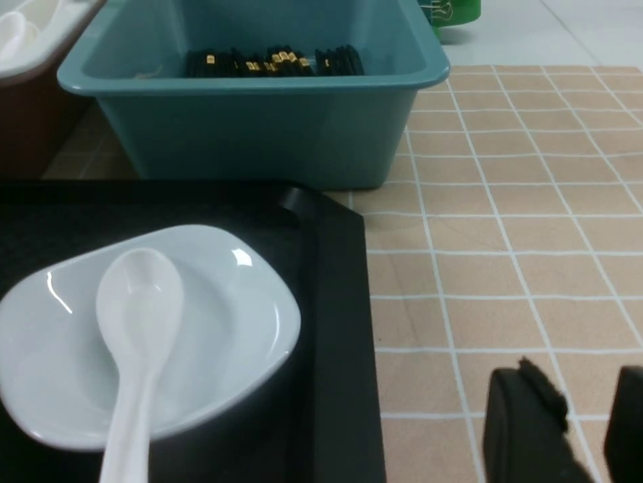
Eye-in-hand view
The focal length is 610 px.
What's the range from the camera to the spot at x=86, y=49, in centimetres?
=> Looks like 39.5cm.
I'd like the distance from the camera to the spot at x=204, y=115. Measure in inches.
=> About 14.6in.
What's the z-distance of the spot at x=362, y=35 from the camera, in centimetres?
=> The camera is 58.2cm from the spot at x=362, y=35.
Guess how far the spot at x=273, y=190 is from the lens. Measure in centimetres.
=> Estimated at 40.3cm.
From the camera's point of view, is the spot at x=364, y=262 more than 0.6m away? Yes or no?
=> no
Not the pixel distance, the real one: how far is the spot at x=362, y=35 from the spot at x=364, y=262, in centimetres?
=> About 33.4cm, straight-line.
